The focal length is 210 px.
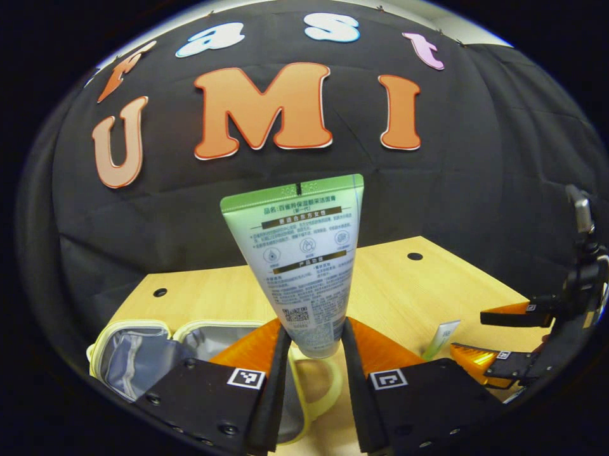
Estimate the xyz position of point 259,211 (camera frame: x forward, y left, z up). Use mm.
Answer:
(66, 15, 6)

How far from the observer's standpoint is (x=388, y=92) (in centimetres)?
45.9

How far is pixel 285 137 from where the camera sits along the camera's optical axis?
49.9cm

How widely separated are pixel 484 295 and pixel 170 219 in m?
0.961

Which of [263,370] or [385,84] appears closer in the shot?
[263,370]

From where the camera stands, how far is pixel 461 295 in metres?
0.386

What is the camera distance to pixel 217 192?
0.541 m

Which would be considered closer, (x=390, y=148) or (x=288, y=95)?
(x=288, y=95)

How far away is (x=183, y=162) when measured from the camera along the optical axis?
479 mm

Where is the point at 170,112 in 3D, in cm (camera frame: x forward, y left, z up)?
(39.7, 39.4, 38.0)

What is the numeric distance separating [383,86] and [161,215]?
0.838 meters

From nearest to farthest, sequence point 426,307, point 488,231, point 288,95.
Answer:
1. point 426,307
2. point 288,95
3. point 488,231

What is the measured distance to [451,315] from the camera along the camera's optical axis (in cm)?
33.5

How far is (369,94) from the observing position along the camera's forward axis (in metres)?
0.462

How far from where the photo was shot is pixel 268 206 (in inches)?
2.61

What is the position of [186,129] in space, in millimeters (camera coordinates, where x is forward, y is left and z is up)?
(437, 335, 314)

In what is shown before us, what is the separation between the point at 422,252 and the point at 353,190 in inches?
27.52

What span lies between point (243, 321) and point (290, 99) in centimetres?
61.0

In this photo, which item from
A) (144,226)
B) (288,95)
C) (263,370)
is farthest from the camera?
(144,226)

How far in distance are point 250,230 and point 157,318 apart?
582 millimetres

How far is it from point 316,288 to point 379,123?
0.616 meters

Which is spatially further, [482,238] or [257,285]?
[482,238]

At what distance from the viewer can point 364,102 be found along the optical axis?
1.557 ft
